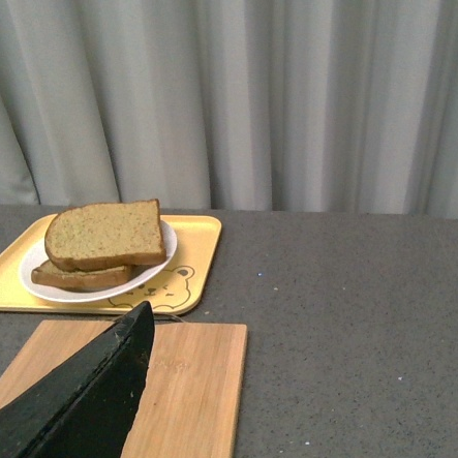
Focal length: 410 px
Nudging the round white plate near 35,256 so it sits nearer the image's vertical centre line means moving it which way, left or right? right
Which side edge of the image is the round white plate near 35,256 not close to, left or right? right
